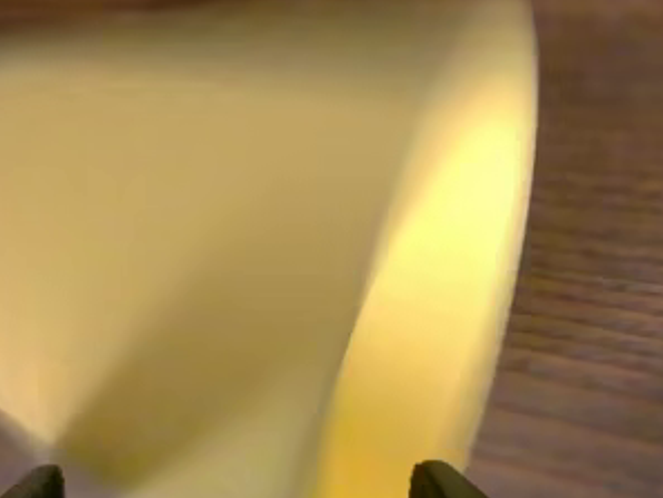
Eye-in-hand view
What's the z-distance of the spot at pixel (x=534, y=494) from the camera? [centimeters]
14.0
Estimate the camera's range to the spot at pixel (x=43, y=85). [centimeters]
15.9
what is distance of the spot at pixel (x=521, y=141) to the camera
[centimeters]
13.0
